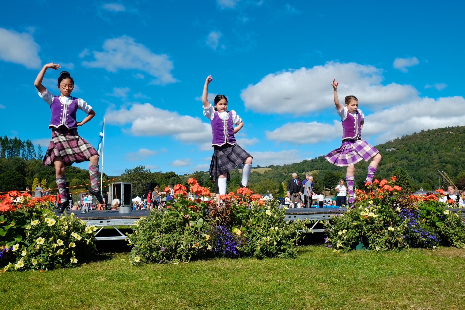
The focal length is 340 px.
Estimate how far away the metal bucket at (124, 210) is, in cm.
613.3
